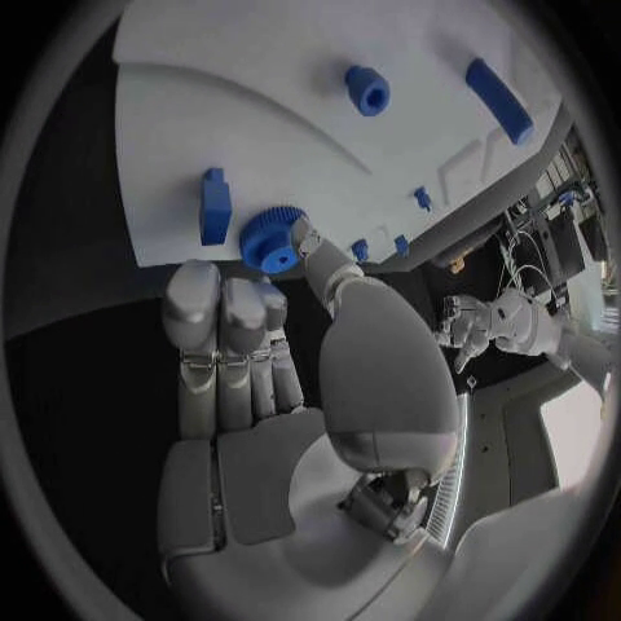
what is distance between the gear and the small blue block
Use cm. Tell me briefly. Close to 6.1 cm.
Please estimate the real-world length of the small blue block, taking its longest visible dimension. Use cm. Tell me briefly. Roughly 3.1 cm.
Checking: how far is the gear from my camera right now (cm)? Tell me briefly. The depth is 12.2 cm.
